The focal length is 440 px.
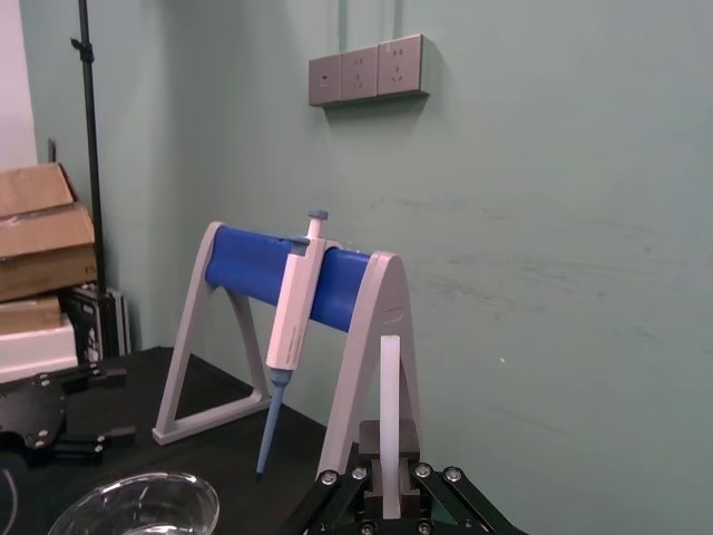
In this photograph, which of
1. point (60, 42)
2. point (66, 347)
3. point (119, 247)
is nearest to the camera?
point (66, 347)

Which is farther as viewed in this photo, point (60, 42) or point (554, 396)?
point (60, 42)

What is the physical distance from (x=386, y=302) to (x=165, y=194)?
121.6 cm

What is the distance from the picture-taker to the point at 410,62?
711 mm

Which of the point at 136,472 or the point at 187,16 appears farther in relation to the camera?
the point at 187,16

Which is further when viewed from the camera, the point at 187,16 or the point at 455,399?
the point at 187,16

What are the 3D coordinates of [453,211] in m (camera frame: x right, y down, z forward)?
(0.156, -0.106, 0.736)

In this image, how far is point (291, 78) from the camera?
94.5 cm

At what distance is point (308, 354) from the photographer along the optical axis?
100.1 centimetres

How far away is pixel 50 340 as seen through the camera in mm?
1486

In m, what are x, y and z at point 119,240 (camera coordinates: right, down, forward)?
(-0.896, -0.128, 1.620)

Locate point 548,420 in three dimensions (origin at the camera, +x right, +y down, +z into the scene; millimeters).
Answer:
(290, 226, 674)

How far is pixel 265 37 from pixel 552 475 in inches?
40.84

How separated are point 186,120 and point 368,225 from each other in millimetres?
720

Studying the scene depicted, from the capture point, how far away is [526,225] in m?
0.66

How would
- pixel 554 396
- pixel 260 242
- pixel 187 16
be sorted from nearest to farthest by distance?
1. pixel 260 242
2. pixel 554 396
3. pixel 187 16

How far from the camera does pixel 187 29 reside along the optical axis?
118.0 centimetres

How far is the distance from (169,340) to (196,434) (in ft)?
3.24

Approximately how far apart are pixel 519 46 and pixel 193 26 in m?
0.92

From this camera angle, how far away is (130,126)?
1460mm

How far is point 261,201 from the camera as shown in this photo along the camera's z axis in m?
1.06

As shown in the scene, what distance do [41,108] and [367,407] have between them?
218.0 centimetres

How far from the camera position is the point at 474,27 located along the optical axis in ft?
2.23
